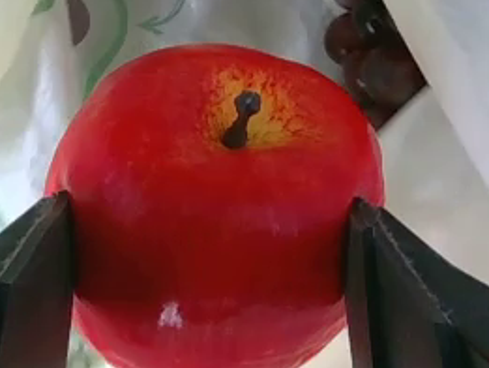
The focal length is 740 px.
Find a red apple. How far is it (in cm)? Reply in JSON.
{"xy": [214, 216], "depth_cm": 12.8}
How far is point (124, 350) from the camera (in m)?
0.14
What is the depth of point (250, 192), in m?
0.13
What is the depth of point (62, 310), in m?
0.12
